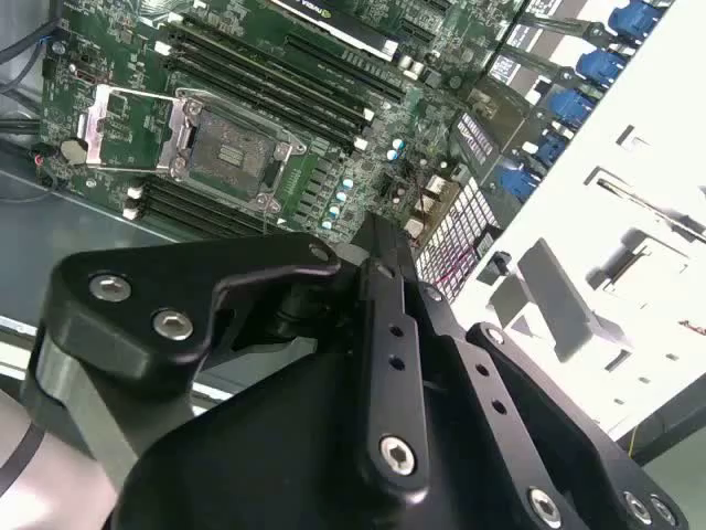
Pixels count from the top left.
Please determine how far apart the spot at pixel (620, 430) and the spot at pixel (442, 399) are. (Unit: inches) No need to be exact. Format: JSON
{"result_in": 22}
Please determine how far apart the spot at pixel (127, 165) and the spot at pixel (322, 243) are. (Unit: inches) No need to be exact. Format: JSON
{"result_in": 12}
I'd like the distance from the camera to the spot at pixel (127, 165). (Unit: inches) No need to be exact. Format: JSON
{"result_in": 14}
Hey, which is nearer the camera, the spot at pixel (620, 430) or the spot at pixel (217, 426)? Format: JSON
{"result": "spot at pixel (217, 426)"}
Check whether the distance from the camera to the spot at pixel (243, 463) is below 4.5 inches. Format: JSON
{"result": true}
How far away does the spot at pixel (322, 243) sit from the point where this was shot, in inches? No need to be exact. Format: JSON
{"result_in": 5}
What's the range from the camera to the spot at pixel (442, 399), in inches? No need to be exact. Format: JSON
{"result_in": 4}
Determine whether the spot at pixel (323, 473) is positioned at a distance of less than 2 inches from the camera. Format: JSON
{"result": false}
